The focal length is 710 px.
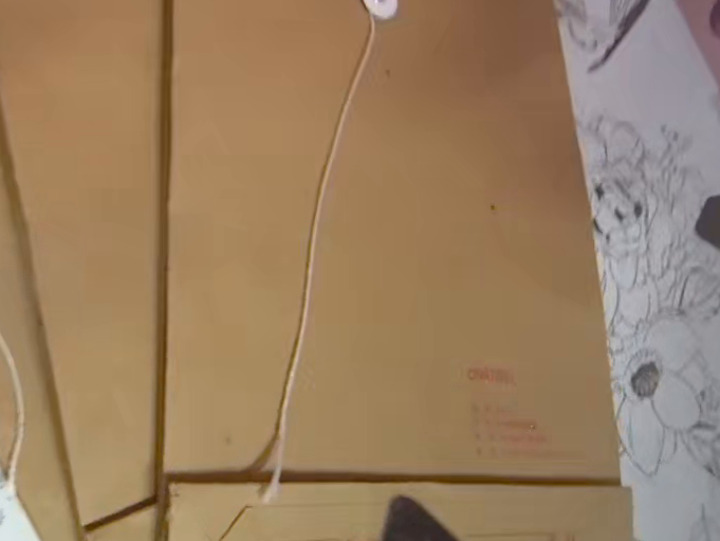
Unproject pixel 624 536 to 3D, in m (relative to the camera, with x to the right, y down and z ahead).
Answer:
(0.109, 0.110, 0.428)

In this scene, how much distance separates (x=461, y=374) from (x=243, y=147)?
0.144 m

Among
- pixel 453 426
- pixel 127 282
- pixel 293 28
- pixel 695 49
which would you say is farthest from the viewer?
pixel 695 49

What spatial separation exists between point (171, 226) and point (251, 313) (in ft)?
0.164

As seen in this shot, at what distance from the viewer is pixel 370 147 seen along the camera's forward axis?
36.8 centimetres

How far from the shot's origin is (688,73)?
1.770 feet

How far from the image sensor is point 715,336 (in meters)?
0.516

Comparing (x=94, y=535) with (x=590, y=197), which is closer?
(x=94, y=535)

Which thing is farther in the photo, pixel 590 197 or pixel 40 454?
pixel 590 197

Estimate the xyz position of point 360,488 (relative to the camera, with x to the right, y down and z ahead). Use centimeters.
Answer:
(-0.5, 8.4, 34.0)

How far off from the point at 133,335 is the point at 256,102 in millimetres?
116

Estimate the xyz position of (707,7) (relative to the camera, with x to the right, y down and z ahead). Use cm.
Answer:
(21.7, -16.9, 57.5)

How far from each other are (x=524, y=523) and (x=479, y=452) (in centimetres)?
3.1

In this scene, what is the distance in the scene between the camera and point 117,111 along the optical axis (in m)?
0.282

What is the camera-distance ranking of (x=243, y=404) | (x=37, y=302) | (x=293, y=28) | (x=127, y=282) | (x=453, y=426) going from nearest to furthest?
1. (x=37, y=302)
2. (x=127, y=282)
3. (x=243, y=404)
4. (x=293, y=28)
5. (x=453, y=426)

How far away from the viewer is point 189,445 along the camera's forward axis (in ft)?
0.958

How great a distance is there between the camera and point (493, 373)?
398mm

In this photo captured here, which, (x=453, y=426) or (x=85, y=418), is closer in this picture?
(x=85, y=418)

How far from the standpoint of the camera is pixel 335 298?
0.345m

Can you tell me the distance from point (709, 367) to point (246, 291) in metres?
0.297

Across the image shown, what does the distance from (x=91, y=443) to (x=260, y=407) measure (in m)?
0.075

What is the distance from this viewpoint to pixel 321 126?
351 millimetres

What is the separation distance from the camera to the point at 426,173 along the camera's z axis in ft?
1.273
